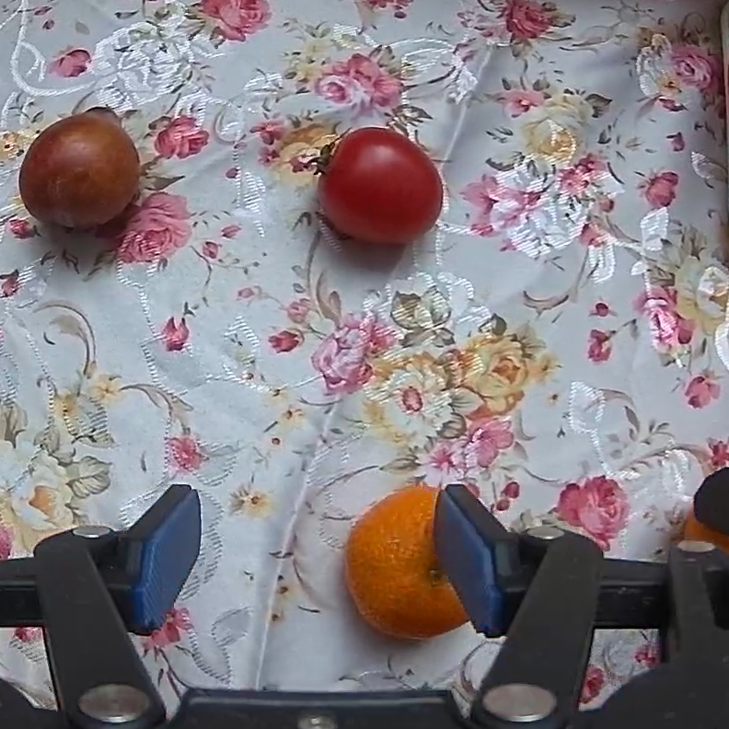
Query: Assuming the lens faces south, is the red tomato seen at (378, 184) west or east of the brownish plum?
[A] east
[B] west
Result: B
Query: Using clock directions with 12 straight ahead, is the brownish plum nearer 3 o'clock or 9 o'clock for someone in front of the camera facing it?
[A] 3 o'clock
[B] 9 o'clock
Result: A
Query: Taking the top-left corner as the origin, which would have the maximum y pixel coordinate, the mandarin seen at (392, 571) or the red tomato seen at (378, 184)?
[A] the red tomato
[B] the mandarin
Result: B
